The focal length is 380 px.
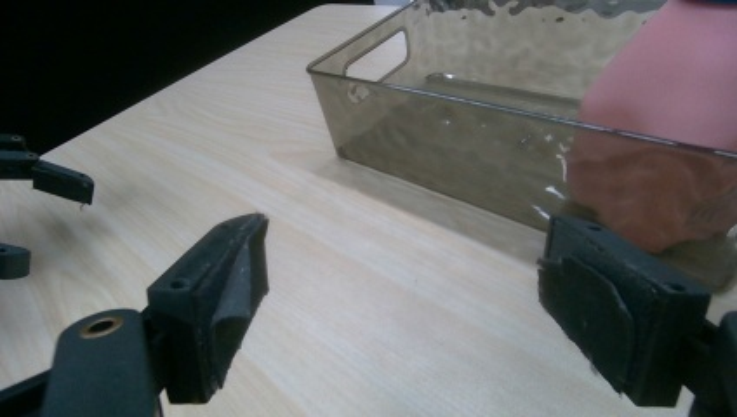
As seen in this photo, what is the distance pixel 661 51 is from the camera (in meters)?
0.145

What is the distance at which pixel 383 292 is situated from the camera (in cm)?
21.3

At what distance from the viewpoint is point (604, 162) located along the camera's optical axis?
0.536 feet

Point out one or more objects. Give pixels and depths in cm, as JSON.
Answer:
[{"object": "bin", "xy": [452, 139], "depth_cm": 21.4}, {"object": "pink bottle", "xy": [670, 112], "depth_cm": 14.5}]

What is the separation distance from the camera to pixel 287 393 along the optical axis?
0.600ft

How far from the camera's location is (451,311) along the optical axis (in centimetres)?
19.6

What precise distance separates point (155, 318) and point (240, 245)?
0.074 feet

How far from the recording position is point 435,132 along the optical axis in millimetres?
220

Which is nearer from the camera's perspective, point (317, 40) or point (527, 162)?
point (527, 162)

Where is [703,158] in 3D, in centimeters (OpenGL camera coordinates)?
(12.2, 1.8, -13.7)

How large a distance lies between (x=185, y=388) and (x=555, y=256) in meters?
0.084

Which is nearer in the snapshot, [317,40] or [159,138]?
[159,138]

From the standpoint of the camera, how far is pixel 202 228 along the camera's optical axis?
0.286 m

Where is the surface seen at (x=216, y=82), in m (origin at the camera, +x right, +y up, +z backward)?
(-0.199, 0.165, -0.494)

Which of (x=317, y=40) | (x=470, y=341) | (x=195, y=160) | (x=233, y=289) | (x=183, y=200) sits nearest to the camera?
(x=233, y=289)

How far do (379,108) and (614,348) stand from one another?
7.57 inches

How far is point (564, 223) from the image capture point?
0.290ft

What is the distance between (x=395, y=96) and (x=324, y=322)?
13.5 cm
